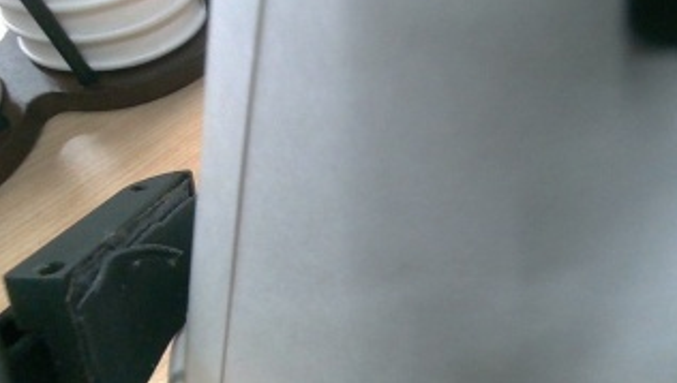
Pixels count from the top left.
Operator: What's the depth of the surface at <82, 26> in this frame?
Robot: About 194 mm.
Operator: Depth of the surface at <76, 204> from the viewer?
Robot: Depth: 183 mm.
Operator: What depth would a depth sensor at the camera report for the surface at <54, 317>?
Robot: The surface at <54, 317> sits about 65 mm away.
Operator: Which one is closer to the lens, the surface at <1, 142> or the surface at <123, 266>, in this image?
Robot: The nearer one is the surface at <123, 266>.
